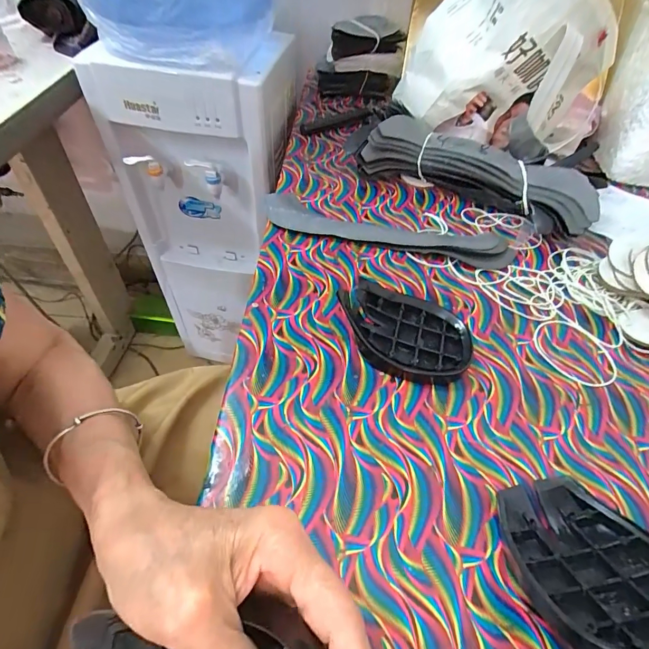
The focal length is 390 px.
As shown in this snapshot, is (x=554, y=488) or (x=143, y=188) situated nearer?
(x=554, y=488)

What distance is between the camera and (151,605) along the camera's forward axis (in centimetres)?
15.2

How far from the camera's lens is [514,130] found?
53.2cm

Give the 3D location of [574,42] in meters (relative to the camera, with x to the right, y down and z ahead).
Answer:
(0.304, -0.343, 0.476)

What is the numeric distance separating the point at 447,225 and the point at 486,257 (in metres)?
0.078

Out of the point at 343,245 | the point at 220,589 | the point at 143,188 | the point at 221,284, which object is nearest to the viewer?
the point at 220,589

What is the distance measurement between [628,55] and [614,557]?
77.5cm

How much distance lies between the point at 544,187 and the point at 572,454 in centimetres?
35.9

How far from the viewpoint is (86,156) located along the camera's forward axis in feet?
3.349

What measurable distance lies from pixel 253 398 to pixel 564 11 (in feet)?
1.914

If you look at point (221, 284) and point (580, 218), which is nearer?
point (580, 218)

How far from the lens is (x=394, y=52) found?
2.609ft

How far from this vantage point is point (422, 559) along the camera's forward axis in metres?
0.273

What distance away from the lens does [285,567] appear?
16.3cm

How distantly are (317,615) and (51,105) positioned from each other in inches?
33.05

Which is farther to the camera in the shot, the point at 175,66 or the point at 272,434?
the point at 175,66

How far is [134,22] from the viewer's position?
1.722 ft

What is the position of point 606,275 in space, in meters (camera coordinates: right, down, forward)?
(0.336, -0.058, 0.467)

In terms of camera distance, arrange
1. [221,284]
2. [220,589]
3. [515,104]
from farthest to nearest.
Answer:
[221,284], [515,104], [220,589]

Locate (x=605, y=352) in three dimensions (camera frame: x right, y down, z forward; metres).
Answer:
(0.289, 0.029, 0.402)

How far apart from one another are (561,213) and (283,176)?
0.382m

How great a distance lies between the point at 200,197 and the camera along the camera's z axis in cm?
74.2

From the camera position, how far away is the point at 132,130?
645 mm
